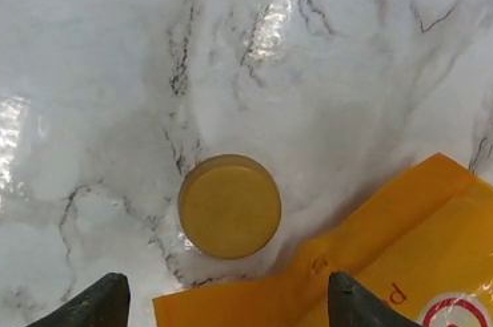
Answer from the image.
If the yellow snack packet at [417, 295] and the golden-orange cap at [228, 208] swapped places, on which side of the golden-orange cap at [228, 208] would the yellow snack packet at [417, 295] then be in the image, right or left? Left.
Poking the yellow snack packet at [417, 295] so it moves toward the image's vertical centre line: right or left side? Right.
